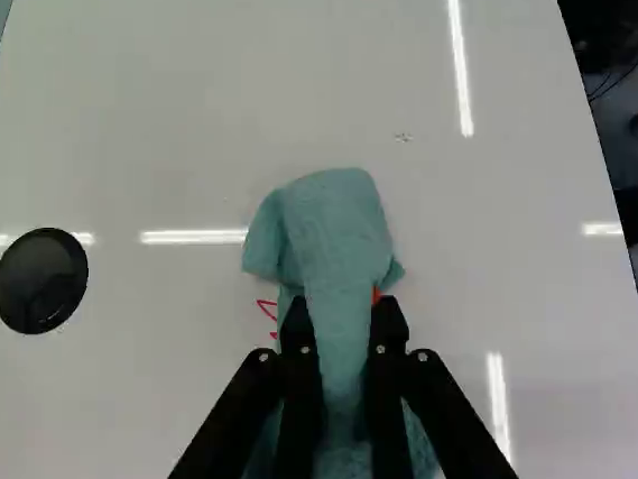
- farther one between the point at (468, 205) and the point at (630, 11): the point at (630, 11)
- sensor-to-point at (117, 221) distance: 226 millimetres
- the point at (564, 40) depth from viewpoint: 249 millimetres
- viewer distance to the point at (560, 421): 181 millimetres
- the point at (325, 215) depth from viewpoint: 174 millimetres
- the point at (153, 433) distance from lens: 189 millimetres
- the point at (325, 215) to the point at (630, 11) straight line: 1601 millimetres
